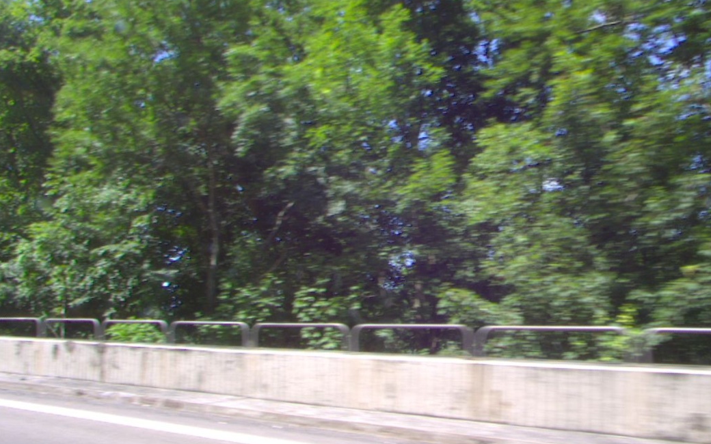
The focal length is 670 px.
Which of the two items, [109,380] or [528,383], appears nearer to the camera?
[528,383]

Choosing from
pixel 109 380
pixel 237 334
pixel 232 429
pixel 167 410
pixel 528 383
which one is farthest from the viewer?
pixel 237 334

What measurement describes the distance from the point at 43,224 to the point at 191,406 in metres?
19.5

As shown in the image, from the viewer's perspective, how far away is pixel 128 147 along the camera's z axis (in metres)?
20.2

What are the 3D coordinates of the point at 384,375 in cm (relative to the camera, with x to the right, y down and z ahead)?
(38, 190, 857)

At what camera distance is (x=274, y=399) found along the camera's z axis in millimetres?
9774

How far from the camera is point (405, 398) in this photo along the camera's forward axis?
27.2ft

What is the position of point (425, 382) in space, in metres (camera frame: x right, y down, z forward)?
(0.87, 1.91, 8.16)

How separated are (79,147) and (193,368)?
7.72 m

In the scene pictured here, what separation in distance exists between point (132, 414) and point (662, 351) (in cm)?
904

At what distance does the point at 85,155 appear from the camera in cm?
1675

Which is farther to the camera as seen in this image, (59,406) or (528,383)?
(59,406)

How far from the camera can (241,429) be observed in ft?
27.5

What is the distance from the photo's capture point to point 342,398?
898cm

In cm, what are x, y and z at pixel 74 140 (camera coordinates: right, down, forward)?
(-644, -176, 1716)

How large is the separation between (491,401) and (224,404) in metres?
4.03

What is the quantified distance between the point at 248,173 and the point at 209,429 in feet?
51.6

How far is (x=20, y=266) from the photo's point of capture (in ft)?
84.2

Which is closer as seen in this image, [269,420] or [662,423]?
[662,423]

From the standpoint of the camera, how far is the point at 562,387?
6.95 meters

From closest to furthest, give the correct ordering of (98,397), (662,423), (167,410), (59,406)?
(662,423) < (167,410) < (59,406) < (98,397)

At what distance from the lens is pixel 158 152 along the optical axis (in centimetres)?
2127

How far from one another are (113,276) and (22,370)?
24.3ft
